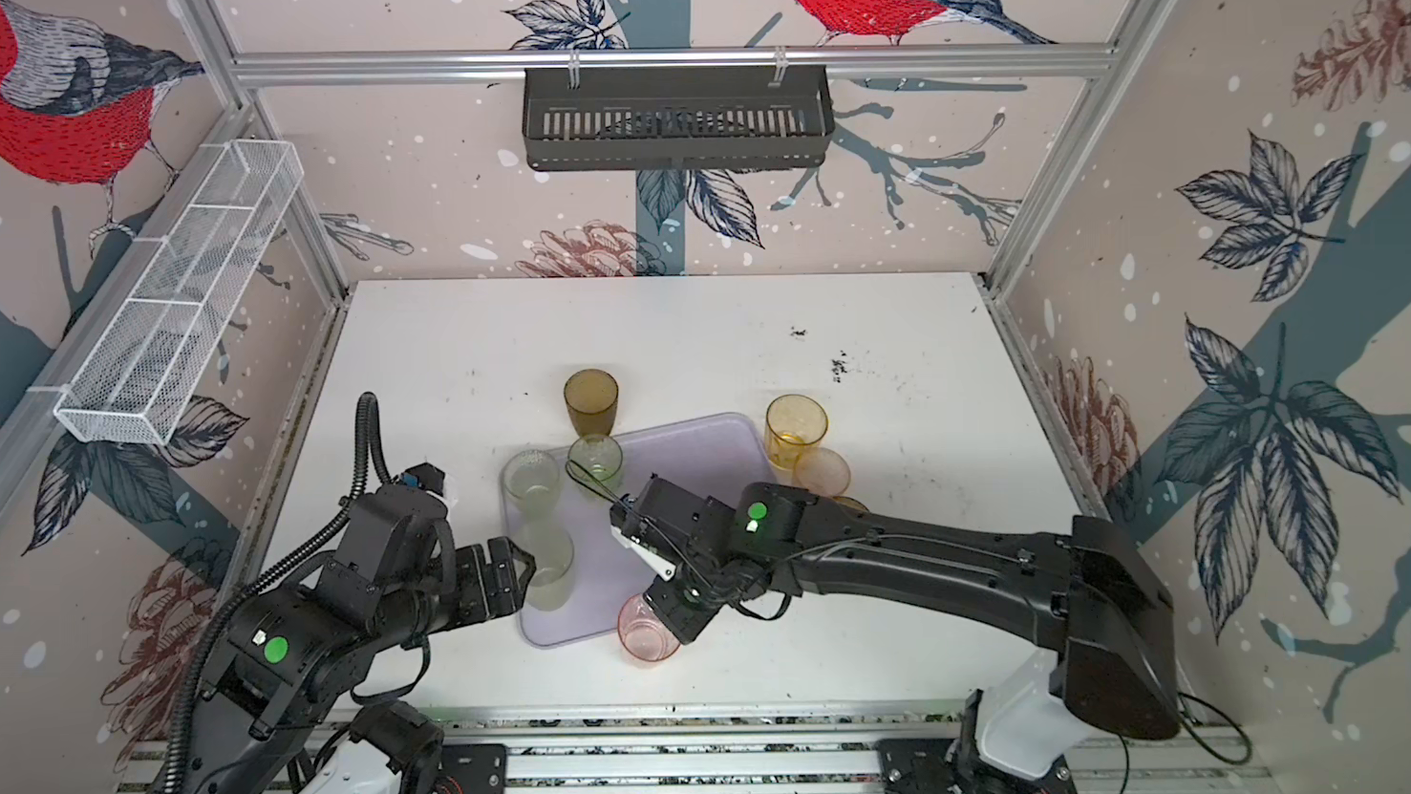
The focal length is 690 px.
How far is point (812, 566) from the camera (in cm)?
51.5
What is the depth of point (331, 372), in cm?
112.1
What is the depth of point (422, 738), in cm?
65.7
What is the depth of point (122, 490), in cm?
77.0
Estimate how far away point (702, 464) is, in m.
0.984
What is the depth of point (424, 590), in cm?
56.6
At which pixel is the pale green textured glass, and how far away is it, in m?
(534, 478), 0.930 m
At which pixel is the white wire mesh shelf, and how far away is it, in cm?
(151, 354), 73.6 cm
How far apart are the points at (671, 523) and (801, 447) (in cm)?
39.6
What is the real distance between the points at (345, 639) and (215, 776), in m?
0.098
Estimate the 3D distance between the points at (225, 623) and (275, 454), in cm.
66.4
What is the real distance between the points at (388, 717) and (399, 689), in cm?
15.0
